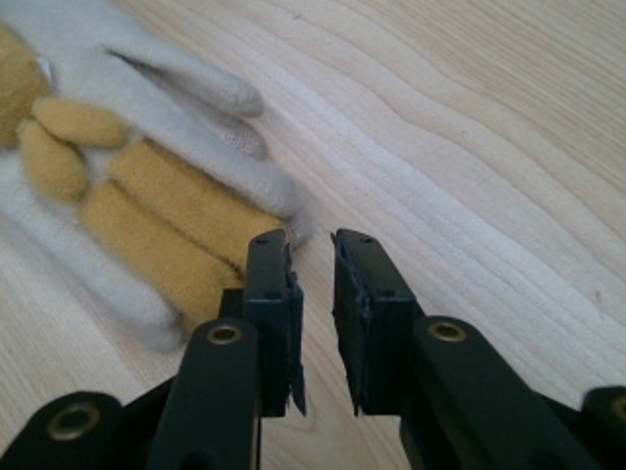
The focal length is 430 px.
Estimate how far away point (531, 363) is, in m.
0.14
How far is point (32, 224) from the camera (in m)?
0.15
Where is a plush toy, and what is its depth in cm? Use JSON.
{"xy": [45, 112], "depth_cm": 13.9}
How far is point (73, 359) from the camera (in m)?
0.16
